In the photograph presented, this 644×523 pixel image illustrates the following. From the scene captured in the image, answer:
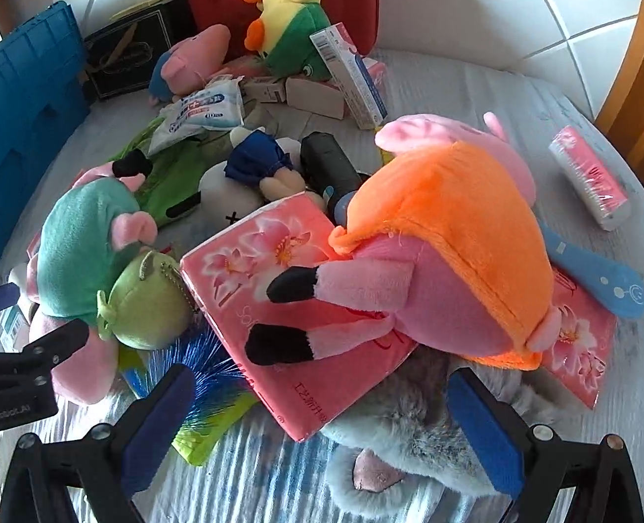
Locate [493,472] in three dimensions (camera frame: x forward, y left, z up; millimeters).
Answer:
(61, -50, -60)

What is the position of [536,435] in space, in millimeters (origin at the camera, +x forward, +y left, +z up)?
(58, -60, -47)

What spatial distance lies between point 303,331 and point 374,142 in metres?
0.264

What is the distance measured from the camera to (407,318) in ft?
0.372

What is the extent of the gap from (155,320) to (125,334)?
2.3 centimetres

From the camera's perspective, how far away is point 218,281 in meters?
0.144

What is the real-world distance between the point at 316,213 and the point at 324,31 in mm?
220

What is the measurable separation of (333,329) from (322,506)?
13.8 cm

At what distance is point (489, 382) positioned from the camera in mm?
129

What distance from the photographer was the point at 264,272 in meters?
0.149

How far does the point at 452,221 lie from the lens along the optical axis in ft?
0.327

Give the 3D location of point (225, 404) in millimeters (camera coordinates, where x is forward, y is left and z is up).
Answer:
(170, 62, -90)

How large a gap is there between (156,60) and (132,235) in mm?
498

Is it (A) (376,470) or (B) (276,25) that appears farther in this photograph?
(B) (276,25)

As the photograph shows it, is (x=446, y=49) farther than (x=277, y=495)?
Yes

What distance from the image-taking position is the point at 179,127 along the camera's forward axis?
0.835ft

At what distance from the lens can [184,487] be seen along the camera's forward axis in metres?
0.161

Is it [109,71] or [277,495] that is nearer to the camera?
[277,495]

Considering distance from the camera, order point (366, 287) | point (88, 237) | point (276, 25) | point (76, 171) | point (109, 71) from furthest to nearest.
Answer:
1. point (109, 71)
2. point (76, 171)
3. point (276, 25)
4. point (88, 237)
5. point (366, 287)

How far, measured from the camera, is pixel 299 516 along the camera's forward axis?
0.151m

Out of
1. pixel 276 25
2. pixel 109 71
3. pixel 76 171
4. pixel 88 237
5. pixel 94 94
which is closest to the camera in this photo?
pixel 88 237

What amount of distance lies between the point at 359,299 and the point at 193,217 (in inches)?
9.03

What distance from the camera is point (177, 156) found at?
320 mm
